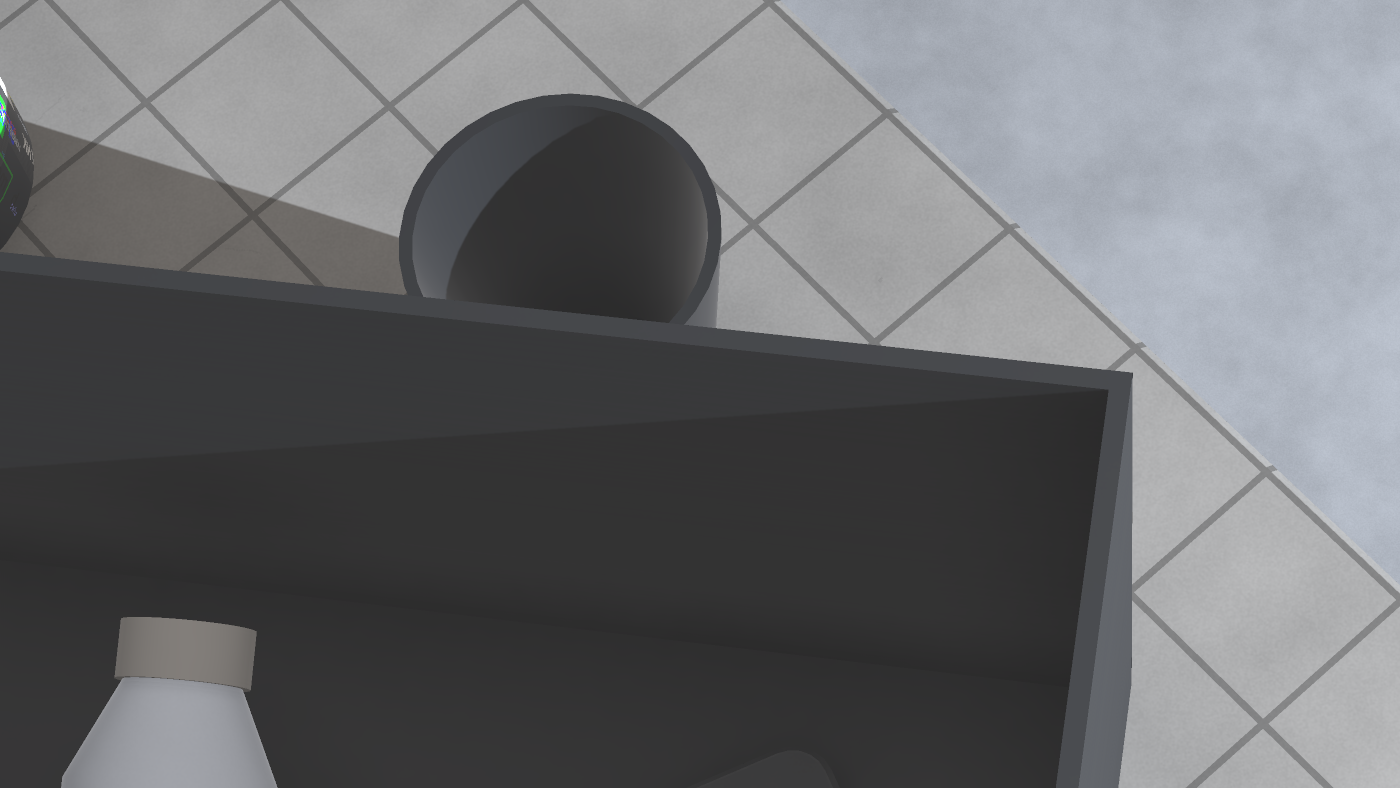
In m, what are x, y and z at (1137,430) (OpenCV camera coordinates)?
(0.103, 0.009, 0.936)

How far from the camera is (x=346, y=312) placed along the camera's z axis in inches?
30.73

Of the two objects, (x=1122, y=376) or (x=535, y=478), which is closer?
(x=1122, y=376)

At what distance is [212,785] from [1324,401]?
3.727ft

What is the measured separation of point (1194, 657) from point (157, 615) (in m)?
0.243

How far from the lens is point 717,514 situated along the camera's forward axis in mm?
846

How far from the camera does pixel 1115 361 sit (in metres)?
0.944

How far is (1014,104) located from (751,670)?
1.105 m

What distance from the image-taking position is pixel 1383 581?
915mm

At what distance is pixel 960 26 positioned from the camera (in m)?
2.014

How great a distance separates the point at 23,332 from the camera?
817 mm

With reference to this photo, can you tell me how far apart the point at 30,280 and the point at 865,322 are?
0.238 meters

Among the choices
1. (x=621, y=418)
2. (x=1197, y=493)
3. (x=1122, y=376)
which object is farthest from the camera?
(x=1197, y=493)

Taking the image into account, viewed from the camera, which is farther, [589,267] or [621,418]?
[589,267]

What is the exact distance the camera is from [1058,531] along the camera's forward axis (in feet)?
2.703

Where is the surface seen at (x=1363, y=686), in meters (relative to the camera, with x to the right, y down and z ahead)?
(0.151, 0.067, 0.905)

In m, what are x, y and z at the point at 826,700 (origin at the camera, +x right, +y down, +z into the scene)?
(0.029, 0.070, 0.913)

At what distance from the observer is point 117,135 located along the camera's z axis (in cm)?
99.6

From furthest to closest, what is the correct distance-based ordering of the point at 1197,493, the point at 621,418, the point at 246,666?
the point at 1197,493 > the point at 246,666 > the point at 621,418

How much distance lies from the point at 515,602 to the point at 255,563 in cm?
6.1

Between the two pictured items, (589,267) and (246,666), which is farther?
(589,267)

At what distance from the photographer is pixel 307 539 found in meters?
0.901

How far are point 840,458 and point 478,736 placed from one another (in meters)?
0.151
